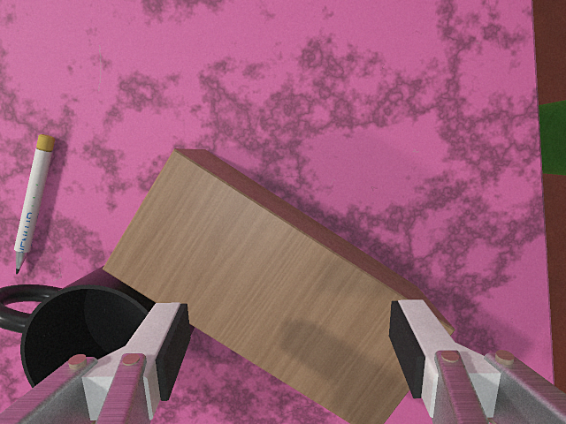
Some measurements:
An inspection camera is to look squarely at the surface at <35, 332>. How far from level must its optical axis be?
around 0 deg
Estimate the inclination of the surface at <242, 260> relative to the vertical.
around 90 deg
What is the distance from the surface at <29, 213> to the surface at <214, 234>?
around 13.4 cm
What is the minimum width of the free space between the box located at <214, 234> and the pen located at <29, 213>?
around 6.8 cm
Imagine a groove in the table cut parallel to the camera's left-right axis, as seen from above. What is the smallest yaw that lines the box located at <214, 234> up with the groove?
around 33 deg
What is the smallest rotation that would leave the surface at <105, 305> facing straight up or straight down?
around 0 deg
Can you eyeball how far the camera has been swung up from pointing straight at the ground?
around 8 deg
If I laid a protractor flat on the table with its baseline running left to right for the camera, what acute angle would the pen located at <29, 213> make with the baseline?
around 73 deg
